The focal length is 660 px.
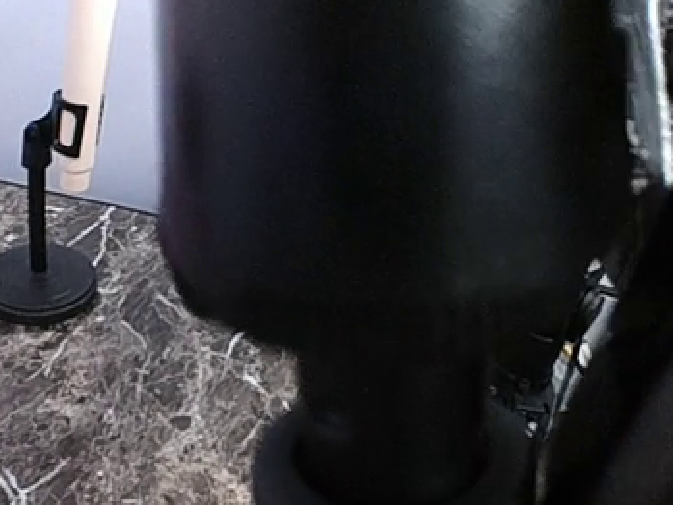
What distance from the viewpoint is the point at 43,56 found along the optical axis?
72.5cm

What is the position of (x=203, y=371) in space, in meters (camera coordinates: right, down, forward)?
(-0.111, 0.097, 0.537)

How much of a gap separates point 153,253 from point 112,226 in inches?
2.59

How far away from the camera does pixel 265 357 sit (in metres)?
0.567

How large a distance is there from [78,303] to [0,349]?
83 millimetres

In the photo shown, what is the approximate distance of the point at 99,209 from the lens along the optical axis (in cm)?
71.6

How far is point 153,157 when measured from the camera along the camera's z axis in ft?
2.526

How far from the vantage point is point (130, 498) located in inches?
16.22

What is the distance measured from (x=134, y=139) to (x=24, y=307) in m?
0.293

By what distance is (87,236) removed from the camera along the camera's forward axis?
0.667m

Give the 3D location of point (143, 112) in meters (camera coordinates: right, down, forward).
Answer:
(-0.226, -0.165, 0.745)

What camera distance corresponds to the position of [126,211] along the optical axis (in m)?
0.725

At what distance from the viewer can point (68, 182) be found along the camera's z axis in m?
0.503

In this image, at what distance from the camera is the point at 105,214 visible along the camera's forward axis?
0.710 meters

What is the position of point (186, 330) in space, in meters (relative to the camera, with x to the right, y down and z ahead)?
(-0.133, 0.068, 0.573)

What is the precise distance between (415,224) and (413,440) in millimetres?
14
